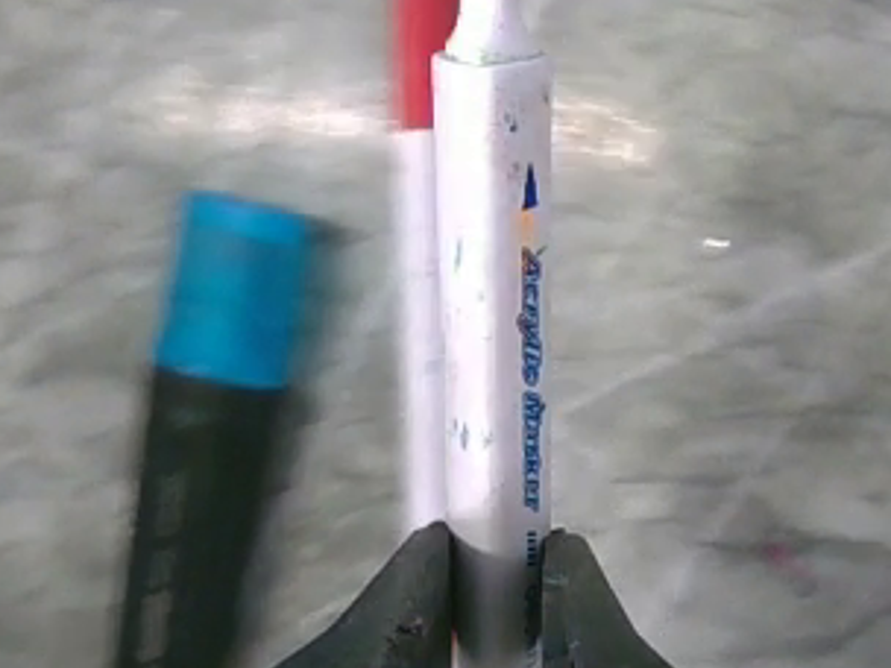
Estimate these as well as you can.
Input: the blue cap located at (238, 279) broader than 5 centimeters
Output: Nope.
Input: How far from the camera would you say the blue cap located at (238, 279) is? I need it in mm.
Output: 206 millimeters.
